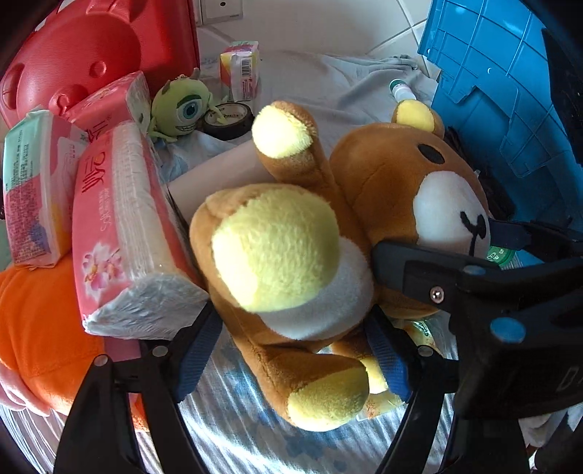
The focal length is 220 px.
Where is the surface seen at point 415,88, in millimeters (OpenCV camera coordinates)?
(253, -319, 316)

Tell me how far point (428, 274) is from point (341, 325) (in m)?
0.039

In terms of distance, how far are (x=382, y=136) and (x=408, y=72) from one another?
1.644 feet

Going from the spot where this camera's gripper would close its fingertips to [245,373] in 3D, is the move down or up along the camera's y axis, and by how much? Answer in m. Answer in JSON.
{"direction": "down", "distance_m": 0.043}

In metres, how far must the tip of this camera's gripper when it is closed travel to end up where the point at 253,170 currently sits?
0.086

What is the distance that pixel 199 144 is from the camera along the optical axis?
0.194 meters

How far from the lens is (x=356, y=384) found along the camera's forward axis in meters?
0.068

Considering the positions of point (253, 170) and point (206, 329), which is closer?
point (206, 329)

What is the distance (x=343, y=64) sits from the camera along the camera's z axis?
303 millimetres

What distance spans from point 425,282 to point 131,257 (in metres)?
0.099

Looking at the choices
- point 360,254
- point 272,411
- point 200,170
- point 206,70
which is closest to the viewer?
point 360,254

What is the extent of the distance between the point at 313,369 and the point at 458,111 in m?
0.327

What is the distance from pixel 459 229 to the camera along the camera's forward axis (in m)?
0.066

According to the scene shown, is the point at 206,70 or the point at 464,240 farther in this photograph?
the point at 206,70

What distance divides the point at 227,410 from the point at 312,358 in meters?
0.083

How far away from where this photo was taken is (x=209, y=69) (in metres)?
0.297

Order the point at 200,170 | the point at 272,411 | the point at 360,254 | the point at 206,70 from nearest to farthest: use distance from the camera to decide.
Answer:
the point at 360,254 → the point at 272,411 → the point at 200,170 → the point at 206,70

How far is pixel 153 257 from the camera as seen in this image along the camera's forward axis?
0.213 ft

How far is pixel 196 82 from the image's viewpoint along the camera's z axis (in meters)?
0.162

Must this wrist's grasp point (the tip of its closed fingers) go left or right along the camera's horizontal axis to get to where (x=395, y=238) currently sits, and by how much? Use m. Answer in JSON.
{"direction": "right", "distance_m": 0.042}

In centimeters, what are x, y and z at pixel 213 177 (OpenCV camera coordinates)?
(-4.9, -4.4, 13.2)

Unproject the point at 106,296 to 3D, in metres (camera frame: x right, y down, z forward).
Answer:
(-0.062, 0.017, 0.055)

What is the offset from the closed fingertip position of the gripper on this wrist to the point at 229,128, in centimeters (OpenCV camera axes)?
(-5.9, -15.0, 6.3)

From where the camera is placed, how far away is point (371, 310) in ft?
0.320

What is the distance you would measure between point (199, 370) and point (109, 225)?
0.221ft

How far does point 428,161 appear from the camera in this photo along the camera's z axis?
0.253ft

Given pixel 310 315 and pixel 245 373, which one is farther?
pixel 245 373
